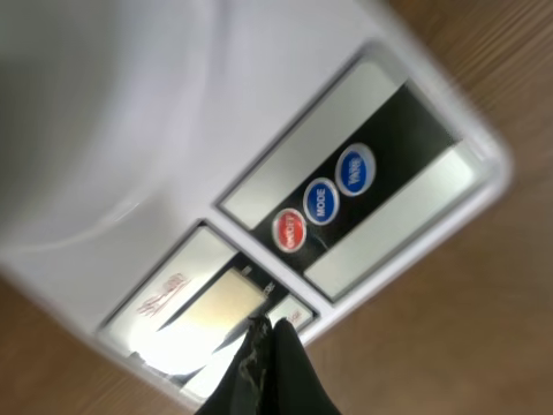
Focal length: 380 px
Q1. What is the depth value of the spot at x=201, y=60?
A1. 10cm

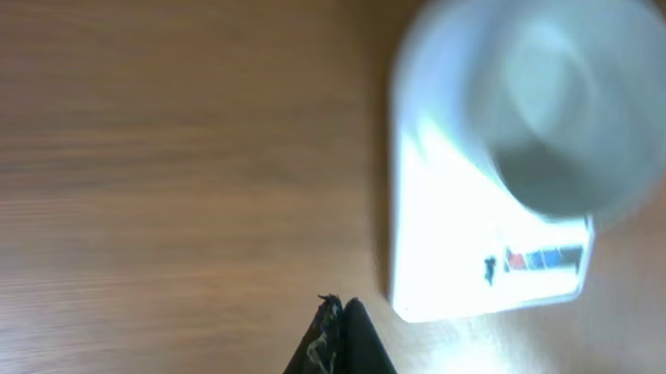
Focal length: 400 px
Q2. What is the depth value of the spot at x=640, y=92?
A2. 22cm

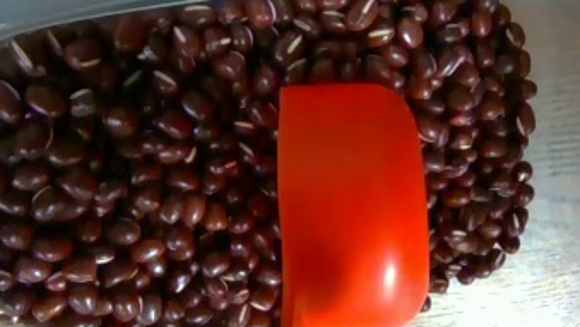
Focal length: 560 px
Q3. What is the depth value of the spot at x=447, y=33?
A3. 13cm

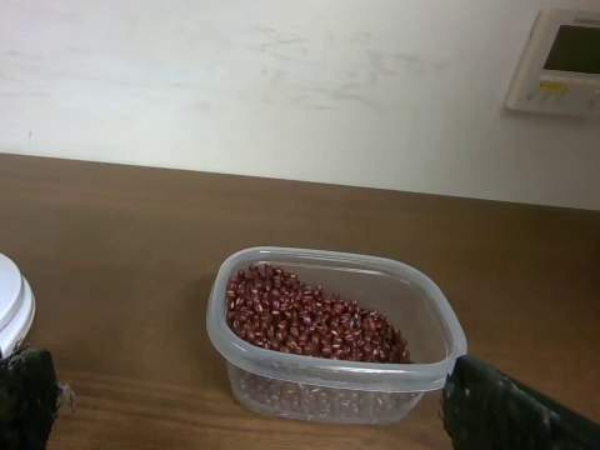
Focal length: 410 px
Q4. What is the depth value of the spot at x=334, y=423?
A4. 28cm

